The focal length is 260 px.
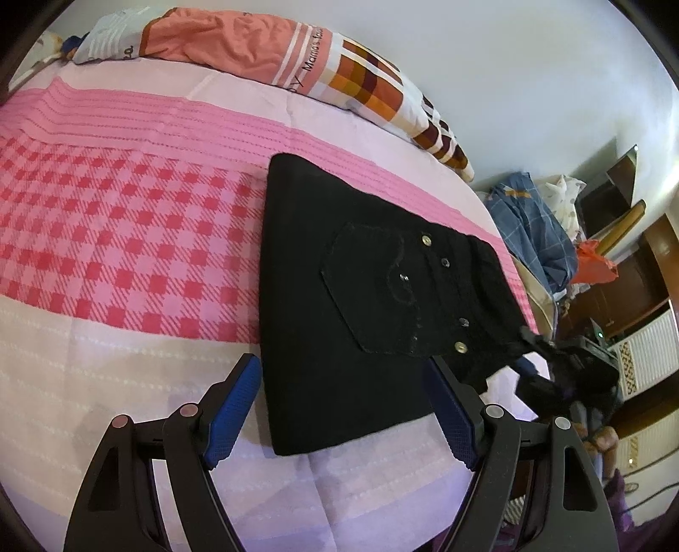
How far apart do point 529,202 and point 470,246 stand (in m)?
0.793

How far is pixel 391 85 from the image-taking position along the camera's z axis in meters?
0.418

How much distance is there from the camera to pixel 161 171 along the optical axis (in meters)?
0.173

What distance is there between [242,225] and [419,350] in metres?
0.175

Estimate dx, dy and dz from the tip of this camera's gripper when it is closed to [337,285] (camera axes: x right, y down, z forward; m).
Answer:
(-0.002, -0.036, 0.050)

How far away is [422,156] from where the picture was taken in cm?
56.1

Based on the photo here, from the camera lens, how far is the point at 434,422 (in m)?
0.209

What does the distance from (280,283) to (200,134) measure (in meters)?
0.205

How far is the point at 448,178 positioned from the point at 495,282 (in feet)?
1.452

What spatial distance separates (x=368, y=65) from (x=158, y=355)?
0.568 meters

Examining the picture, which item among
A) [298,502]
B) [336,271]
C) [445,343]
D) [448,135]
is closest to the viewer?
[298,502]

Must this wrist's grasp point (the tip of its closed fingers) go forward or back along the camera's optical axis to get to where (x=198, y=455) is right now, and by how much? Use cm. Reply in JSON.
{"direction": "back", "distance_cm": 7.8}

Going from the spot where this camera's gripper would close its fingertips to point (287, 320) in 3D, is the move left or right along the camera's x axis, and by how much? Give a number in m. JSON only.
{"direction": "left", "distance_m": 0.032}

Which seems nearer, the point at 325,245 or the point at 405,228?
the point at 325,245

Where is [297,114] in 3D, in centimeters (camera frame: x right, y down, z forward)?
(-6.8, -26.9, 34.1)

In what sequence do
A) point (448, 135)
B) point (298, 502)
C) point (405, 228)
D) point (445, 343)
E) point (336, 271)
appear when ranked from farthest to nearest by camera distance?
1. point (448, 135)
2. point (405, 228)
3. point (445, 343)
4. point (336, 271)
5. point (298, 502)

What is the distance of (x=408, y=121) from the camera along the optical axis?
49.6 centimetres

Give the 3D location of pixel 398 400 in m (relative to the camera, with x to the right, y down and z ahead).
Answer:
(0.042, 0.082, 0.172)

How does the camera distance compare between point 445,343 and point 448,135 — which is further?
point 448,135

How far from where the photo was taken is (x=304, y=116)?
350 millimetres

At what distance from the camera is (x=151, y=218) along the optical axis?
0.505 ft

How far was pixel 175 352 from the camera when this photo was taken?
130 millimetres

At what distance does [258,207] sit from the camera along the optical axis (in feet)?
0.708

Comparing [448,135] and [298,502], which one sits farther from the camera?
[448,135]

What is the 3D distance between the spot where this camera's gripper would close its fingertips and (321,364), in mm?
28

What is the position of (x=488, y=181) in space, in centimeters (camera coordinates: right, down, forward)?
(60.7, -43.3, 89.1)

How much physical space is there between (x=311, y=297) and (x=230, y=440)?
0.106 meters
